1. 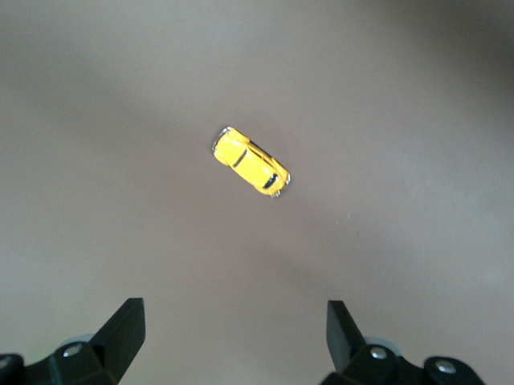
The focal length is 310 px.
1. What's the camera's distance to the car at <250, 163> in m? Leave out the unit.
0.396
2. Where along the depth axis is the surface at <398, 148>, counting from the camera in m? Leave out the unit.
0.412
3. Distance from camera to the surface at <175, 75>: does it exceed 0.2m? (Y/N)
Y
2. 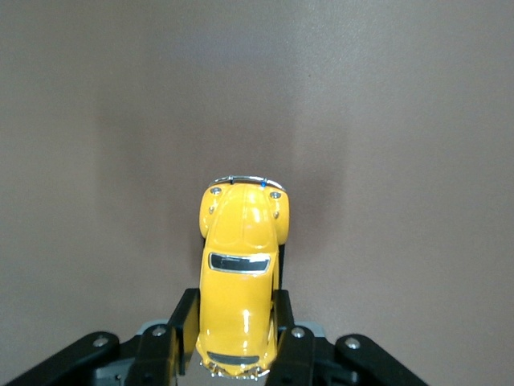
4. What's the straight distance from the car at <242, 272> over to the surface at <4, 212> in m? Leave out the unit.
0.153
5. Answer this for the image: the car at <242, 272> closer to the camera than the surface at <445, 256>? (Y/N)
Y
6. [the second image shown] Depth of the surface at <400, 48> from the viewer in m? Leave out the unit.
0.166
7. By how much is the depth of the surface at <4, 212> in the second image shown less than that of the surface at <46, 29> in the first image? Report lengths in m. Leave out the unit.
0.214
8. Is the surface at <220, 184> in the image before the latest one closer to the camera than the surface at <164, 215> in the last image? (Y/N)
N
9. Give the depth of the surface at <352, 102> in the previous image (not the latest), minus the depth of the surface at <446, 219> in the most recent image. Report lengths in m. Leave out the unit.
0.228
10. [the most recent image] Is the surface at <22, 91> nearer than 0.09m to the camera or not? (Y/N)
N
